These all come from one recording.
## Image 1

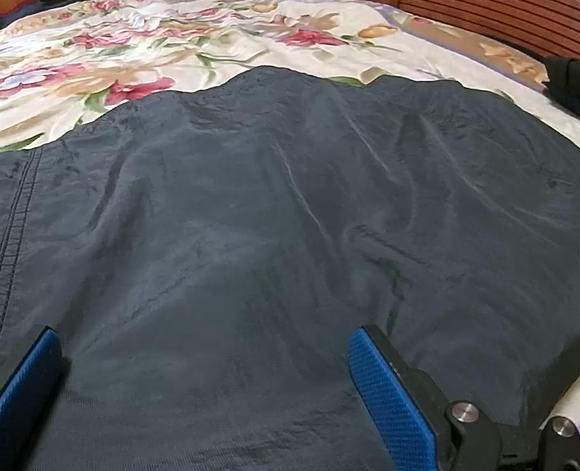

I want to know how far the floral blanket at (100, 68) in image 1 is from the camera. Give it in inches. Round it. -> 21 inches
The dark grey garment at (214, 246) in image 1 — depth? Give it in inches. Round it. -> 7 inches
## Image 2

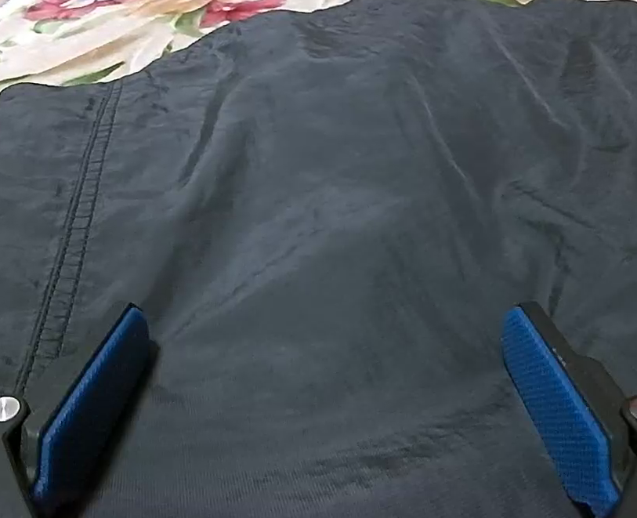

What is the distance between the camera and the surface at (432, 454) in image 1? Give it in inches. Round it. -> 3 inches
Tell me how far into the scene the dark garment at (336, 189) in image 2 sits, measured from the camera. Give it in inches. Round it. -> 7 inches
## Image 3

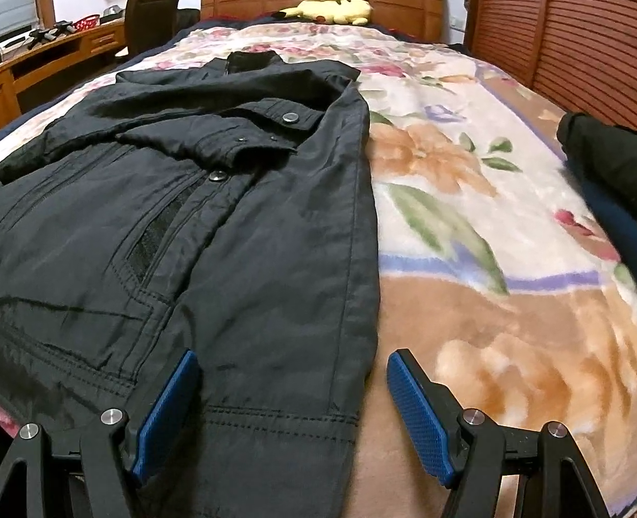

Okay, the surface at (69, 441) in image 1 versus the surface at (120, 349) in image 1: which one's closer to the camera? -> the surface at (69, 441) in image 1
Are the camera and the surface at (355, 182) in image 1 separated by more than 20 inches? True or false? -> false
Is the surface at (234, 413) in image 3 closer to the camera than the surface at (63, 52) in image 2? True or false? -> true
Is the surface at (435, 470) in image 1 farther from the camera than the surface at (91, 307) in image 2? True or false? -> false
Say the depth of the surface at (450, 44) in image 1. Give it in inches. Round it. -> 27 inches
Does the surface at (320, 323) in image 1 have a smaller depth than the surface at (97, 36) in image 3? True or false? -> true
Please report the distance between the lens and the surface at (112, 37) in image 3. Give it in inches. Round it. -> 51 inches
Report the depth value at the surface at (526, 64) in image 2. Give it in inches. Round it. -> 10 inches
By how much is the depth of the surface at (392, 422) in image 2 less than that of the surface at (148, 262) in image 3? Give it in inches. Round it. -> 1 inch
